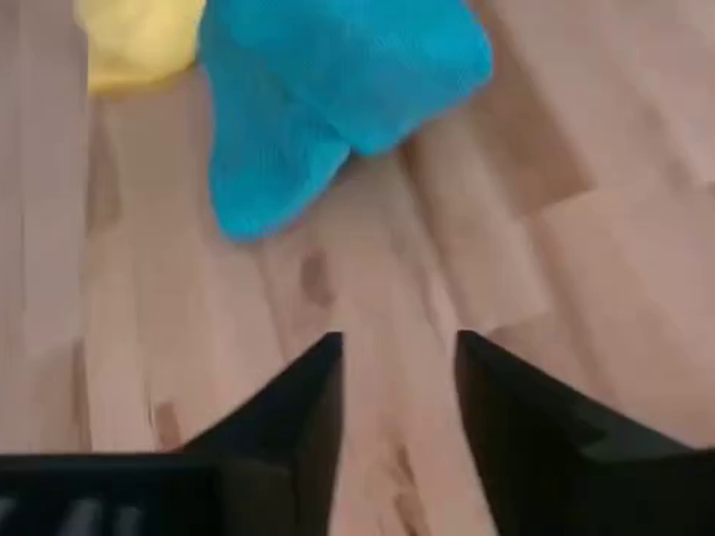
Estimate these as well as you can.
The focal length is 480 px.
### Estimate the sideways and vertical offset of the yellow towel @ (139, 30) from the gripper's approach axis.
left 17.2 cm, then up 9.8 cm

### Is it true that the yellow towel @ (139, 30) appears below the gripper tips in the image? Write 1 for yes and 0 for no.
0

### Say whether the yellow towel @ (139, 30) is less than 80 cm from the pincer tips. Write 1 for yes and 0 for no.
1

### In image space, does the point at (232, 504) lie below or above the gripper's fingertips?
below

